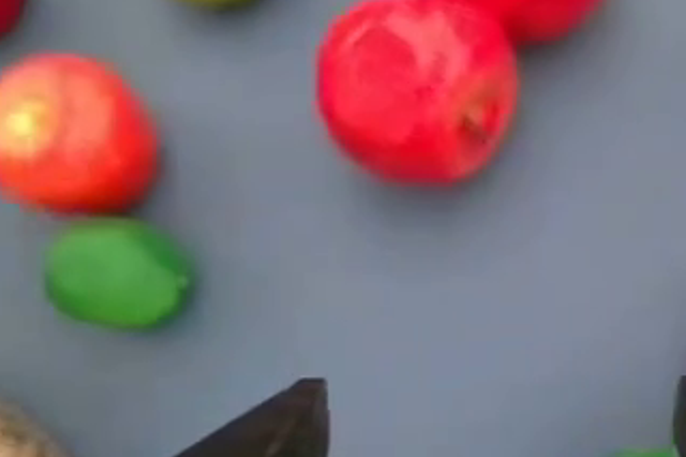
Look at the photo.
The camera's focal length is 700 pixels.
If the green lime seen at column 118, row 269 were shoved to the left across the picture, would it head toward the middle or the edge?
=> the edge
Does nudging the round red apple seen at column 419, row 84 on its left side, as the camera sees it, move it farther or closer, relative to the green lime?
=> farther
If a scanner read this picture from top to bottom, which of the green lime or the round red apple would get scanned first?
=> the round red apple
